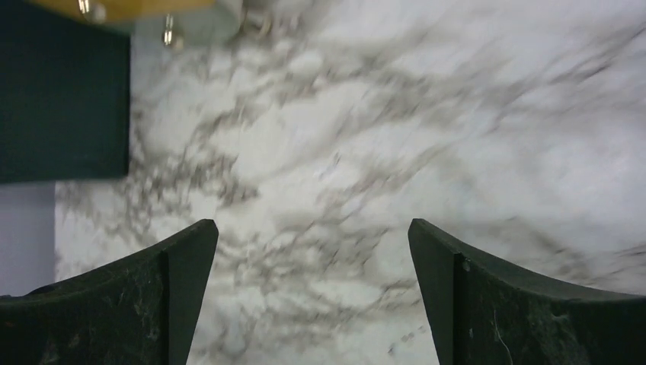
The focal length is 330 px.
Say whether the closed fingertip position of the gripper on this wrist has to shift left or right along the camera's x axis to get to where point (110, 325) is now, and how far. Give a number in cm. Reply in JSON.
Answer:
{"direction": "left", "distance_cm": 4.3}

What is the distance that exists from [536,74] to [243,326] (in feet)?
1.234

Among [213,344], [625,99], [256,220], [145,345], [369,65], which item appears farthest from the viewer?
[213,344]

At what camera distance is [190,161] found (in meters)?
0.428

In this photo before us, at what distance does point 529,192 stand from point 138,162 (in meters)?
0.502

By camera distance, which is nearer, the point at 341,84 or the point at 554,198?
the point at 554,198

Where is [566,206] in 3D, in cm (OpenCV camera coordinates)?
(16.3, 1.5, 22.1)

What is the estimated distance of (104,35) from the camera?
46.3 cm

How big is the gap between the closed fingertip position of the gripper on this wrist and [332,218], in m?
0.170

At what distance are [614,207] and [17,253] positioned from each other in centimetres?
90.1

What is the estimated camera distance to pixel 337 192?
0.315 meters

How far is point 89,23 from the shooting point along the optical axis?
44.5 centimetres

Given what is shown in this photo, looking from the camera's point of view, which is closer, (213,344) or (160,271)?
(160,271)

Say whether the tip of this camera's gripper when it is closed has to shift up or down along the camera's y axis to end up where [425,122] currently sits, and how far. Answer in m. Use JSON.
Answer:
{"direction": "up", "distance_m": 0.070}

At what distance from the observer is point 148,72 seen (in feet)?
1.574

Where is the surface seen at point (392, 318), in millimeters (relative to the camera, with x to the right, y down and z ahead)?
(59, 117, 287)

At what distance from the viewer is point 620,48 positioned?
0.677ft

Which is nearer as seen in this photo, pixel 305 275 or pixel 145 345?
pixel 145 345

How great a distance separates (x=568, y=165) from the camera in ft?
0.723

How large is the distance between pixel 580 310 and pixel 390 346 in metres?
0.268

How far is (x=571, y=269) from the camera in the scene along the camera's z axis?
220mm

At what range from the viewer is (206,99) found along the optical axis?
412mm

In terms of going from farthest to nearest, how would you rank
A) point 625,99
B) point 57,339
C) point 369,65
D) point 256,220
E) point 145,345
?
1. point 256,220
2. point 369,65
3. point 625,99
4. point 145,345
5. point 57,339

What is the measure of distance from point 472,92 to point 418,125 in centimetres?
4.7

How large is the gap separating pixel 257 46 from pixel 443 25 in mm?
201

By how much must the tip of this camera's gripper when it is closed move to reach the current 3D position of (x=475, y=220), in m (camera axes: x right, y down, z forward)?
(0.122, 0.009, 0.102)

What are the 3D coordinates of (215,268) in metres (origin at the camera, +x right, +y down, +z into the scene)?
(-0.135, 0.103, 0.405)
